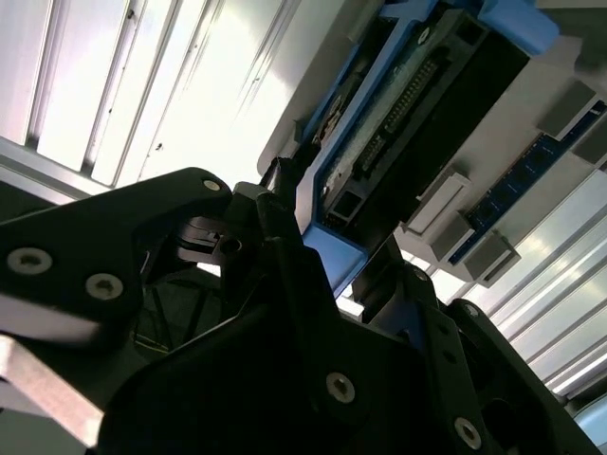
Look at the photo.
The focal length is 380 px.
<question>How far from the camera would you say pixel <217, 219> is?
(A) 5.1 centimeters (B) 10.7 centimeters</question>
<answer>B</answer>
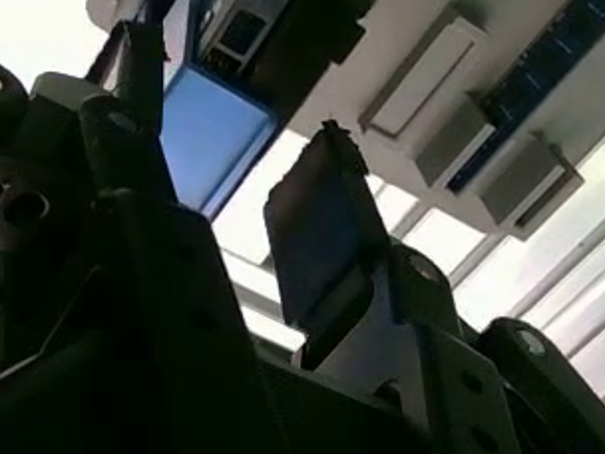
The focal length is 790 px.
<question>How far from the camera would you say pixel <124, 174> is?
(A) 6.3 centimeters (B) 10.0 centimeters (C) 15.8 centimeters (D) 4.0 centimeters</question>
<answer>B</answer>
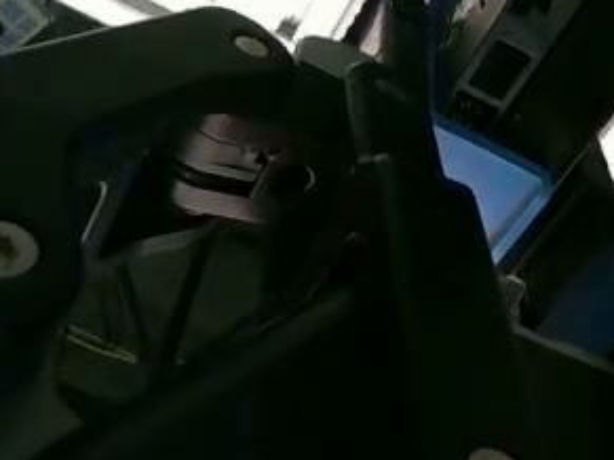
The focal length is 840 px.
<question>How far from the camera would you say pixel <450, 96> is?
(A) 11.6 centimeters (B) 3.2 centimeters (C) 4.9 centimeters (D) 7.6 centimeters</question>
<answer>A</answer>
